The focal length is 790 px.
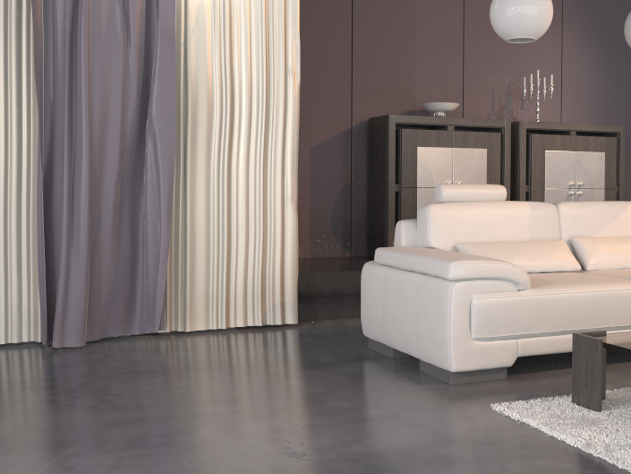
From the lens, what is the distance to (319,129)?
19.7ft

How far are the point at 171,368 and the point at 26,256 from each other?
1.14 meters

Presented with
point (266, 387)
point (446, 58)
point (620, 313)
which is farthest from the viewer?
point (446, 58)

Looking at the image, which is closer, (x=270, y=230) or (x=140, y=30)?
(x=140, y=30)

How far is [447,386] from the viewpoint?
10.9ft

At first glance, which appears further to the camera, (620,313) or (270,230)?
(270,230)

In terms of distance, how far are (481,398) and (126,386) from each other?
1.46 metres

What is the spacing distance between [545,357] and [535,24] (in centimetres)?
162

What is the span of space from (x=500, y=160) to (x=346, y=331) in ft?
7.62

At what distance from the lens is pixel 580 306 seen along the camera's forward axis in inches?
138

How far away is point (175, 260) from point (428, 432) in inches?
88.2

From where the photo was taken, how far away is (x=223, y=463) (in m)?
2.43

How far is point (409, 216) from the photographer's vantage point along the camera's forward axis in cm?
587

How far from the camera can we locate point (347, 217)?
6141 mm

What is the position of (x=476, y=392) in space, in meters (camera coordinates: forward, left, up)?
(3.24, -0.66, -0.63)

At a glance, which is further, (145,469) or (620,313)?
(620,313)

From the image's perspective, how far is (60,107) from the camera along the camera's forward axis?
13.6ft

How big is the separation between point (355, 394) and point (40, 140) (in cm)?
212

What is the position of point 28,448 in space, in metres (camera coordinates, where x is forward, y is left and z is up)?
(2.60, 0.91, -0.67)

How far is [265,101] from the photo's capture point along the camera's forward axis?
4.64 meters

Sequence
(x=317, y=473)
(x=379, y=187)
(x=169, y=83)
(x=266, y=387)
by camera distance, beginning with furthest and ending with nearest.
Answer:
(x=379, y=187) → (x=169, y=83) → (x=266, y=387) → (x=317, y=473)

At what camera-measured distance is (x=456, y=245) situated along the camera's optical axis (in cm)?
398

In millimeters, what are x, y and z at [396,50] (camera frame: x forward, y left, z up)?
(6208, -645, 1476)
